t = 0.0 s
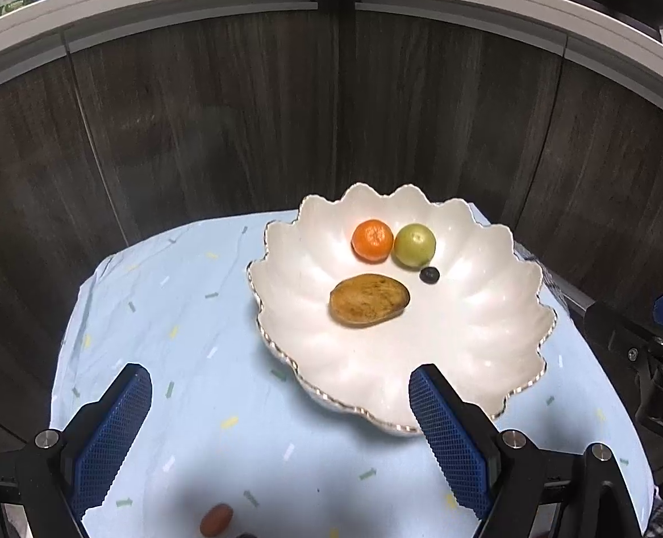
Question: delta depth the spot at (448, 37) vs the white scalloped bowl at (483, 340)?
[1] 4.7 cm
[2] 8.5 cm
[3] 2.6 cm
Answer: 2

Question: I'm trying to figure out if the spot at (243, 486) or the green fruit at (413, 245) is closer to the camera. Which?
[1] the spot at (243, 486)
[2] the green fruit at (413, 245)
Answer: 1

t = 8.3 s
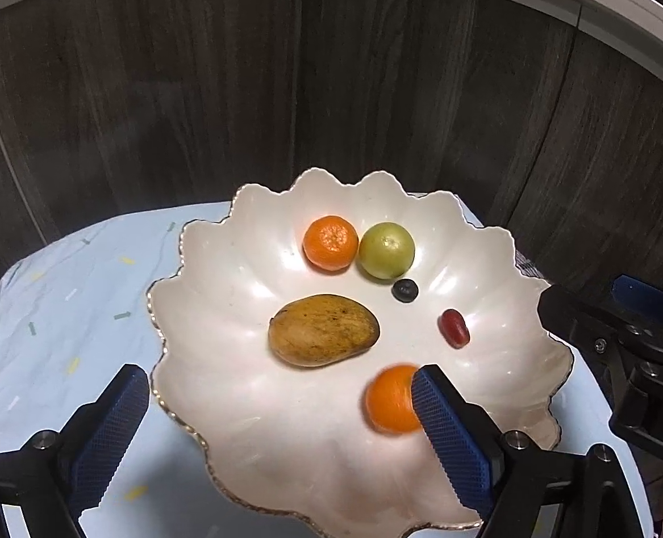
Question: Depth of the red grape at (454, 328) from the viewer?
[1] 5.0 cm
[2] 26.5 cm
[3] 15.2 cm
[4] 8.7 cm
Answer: 2

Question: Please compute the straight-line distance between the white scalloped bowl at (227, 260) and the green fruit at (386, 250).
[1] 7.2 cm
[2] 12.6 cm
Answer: 2

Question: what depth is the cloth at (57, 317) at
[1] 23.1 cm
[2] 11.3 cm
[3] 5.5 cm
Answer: 1

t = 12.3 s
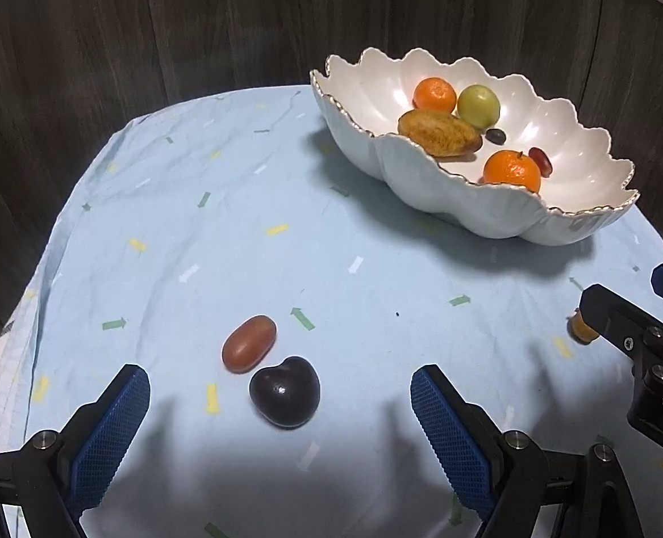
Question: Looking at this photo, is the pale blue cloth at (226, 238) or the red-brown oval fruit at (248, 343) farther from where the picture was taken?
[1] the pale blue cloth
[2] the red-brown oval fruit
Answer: 1

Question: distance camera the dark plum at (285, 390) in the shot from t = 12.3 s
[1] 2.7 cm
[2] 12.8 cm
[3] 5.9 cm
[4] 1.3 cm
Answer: 2

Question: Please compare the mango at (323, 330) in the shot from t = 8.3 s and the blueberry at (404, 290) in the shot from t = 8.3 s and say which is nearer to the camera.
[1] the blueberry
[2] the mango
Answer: 2

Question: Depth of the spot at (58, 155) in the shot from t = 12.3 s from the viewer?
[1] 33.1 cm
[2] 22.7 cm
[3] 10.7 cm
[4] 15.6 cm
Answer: 1

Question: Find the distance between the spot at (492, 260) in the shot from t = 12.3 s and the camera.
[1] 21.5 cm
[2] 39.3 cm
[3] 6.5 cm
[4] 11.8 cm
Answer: 1

